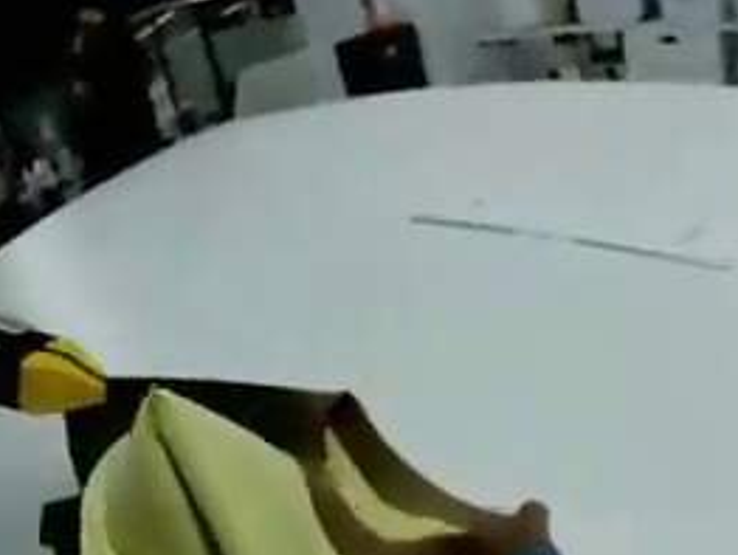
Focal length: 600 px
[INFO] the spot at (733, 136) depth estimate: 22.1 inches
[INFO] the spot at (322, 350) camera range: 15.0 inches
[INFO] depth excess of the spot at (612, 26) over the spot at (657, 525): 77.3 inches
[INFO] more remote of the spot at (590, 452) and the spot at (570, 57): the spot at (570, 57)
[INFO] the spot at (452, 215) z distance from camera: 20.7 inches
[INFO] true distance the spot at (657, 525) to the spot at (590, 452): 2.0 inches
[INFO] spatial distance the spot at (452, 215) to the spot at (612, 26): 82.1 inches
